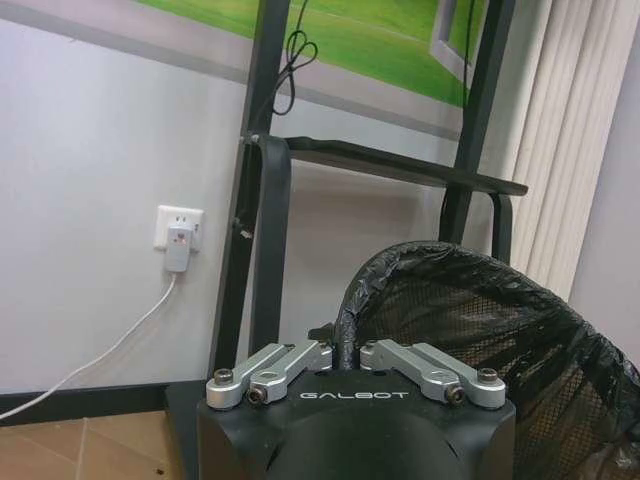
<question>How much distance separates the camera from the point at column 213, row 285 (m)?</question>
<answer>0.821 m.</answer>
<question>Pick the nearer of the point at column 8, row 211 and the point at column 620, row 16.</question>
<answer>The point at column 8, row 211.</answer>
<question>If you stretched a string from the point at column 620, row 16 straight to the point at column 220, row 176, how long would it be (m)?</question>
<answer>1.061 m.</answer>
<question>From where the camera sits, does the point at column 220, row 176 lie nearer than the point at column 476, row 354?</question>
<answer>No.</answer>
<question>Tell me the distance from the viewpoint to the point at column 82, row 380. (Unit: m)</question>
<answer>0.748 m.</answer>
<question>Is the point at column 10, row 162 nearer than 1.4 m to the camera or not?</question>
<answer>Yes.</answer>
